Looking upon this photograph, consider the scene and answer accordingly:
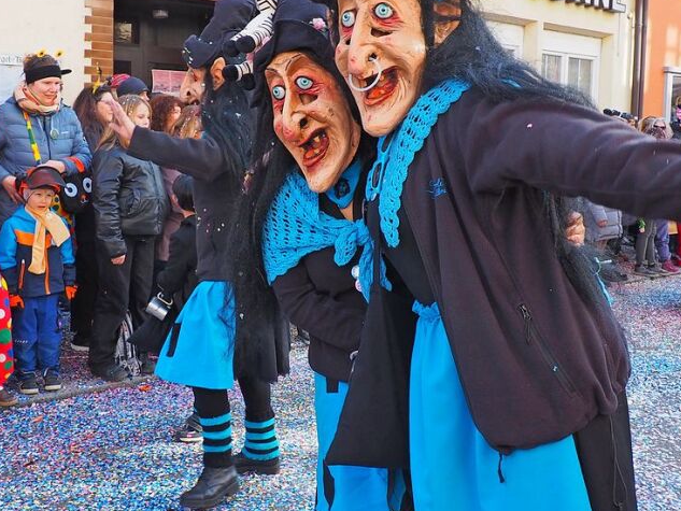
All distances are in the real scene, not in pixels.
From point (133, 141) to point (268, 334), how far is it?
824 millimetres

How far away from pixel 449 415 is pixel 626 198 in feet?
1.89

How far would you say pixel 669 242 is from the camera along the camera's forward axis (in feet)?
37.6

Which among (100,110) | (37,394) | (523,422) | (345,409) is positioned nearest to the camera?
(523,422)

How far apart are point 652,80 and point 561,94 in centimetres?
1313

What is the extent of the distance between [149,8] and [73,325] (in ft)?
11.6

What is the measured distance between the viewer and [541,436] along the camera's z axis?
167cm

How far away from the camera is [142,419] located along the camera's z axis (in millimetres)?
4803

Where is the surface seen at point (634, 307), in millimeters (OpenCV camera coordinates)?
(2733, 477, 8437)

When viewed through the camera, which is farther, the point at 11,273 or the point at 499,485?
the point at 11,273

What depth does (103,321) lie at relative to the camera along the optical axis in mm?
5573

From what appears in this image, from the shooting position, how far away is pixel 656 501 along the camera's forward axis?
156 inches

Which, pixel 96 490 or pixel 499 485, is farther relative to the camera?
pixel 96 490

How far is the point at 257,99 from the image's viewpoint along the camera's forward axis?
94.8 inches

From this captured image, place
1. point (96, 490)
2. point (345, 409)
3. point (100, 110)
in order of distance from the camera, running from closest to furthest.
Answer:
1. point (345, 409)
2. point (100, 110)
3. point (96, 490)

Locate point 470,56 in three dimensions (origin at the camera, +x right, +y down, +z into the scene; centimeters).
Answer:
(27, -42, 185)

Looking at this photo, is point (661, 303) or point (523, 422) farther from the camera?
point (661, 303)

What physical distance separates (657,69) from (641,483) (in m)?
11.0

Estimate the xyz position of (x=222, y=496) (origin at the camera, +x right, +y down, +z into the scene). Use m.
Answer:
(-0.49, 0.99, 3.68)

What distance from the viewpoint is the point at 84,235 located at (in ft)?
19.0

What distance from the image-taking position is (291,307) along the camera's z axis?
2.35 m

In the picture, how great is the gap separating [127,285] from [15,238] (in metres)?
0.78

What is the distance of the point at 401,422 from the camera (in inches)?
76.7
